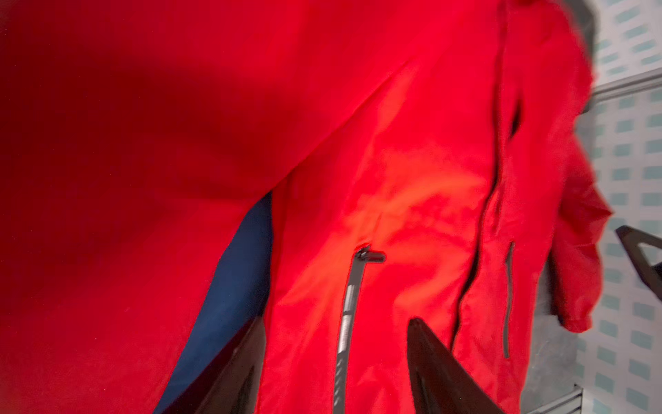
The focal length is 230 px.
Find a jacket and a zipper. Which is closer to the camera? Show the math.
Jacket: pixel (398, 112), depth ≈ 17.9 cm
Zipper: pixel (511, 249), depth ≈ 34.2 cm
Comparison: 17.9 < 34.2
Answer: jacket
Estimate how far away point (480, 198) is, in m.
0.256
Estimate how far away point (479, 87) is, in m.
0.238
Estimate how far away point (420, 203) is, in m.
0.212
